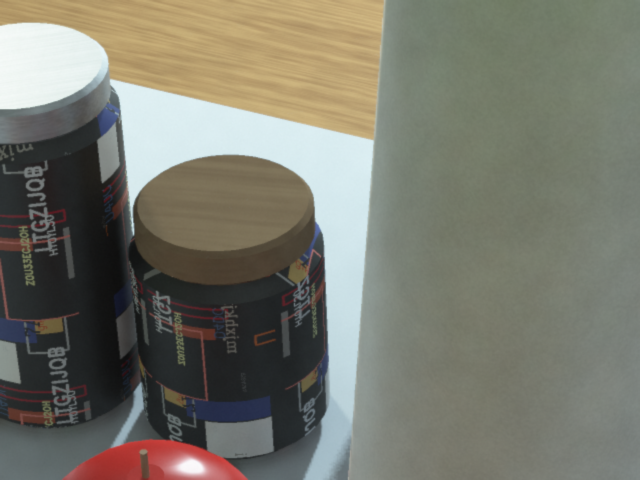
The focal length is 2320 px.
Q1. Camera-to-jar at (230, 305) range? Use centimetres.
A1. ~82.5 cm.

Q2. Depth ordering question: the point at (455, 192) in front of the point at (30, 323) relative to the camera? (Y/N)
A2. Y.

Q3. How far does the point at (61, 140) lie from the point of view of this shot? Use centimetres.
A3. ~82.0 cm.

Q4. Between the point at (215, 20) and the point at (241, 213), what's closest to the camera?
A4. The point at (241, 213).

